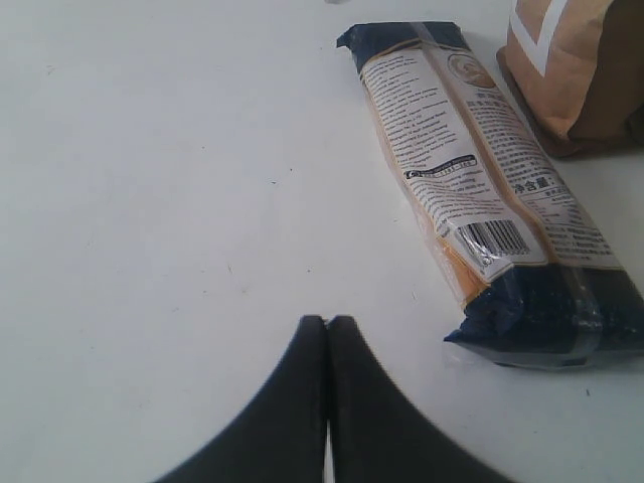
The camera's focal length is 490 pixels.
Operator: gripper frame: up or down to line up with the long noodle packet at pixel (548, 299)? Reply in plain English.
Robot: In the gripper's own frame, pointing straight at the long noodle packet at pixel (548, 299) requires the gripper to move down.
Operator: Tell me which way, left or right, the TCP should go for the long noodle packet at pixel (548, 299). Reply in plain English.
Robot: The lateral correction needed for the long noodle packet at pixel (548, 299) is to the right.
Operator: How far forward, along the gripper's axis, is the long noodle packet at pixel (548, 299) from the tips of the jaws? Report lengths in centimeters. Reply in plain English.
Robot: Depth-wise, along the approach, the long noodle packet at pixel (548, 299) lies in front of the fingers by 8.2 cm.
